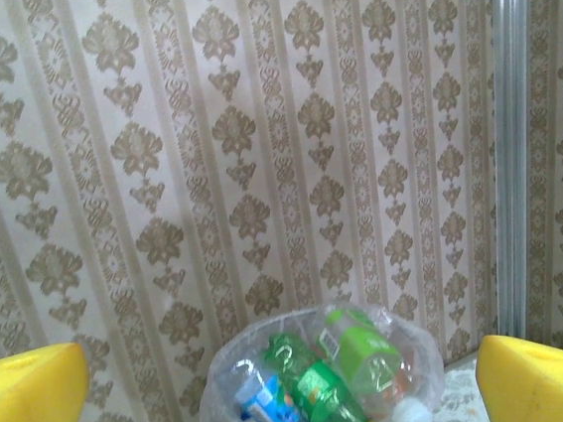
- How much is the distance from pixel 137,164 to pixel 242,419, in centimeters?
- 34.9 cm or so.
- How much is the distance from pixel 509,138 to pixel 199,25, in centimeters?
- 64.2 cm or so.
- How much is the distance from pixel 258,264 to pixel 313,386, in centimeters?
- 25.5 cm or so.
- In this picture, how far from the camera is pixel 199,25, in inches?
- 20.9 in, roughly.
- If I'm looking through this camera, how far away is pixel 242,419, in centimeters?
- Roughly 41.2 cm from the viewpoint.
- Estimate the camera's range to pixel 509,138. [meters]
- 0.792 m from the camera.
